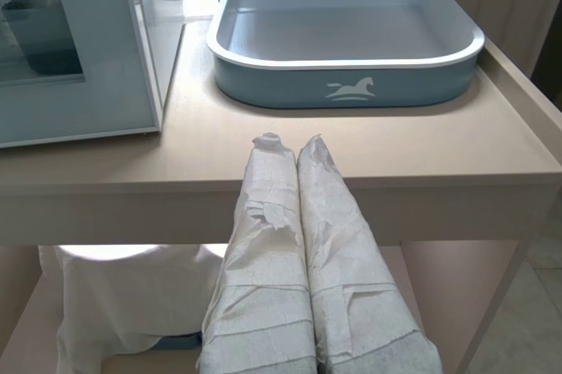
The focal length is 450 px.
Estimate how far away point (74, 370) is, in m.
0.82
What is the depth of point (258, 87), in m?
0.54
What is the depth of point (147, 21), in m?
0.46
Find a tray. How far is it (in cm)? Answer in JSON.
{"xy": [326, 42], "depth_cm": 69.8}
